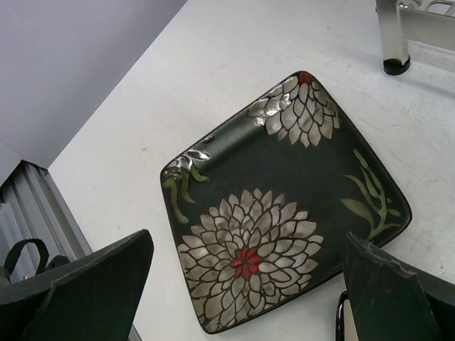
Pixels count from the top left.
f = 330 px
- In which direction and by how much should the end effector translate sideways to align with the black flowered plate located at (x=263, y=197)? (Unit: centimeters)
- Right: 0.9 cm
- Tell me the along-axis distance from the gripper's tips to the black flowered plate. (Unit: centimeters)
- 12.0 cm
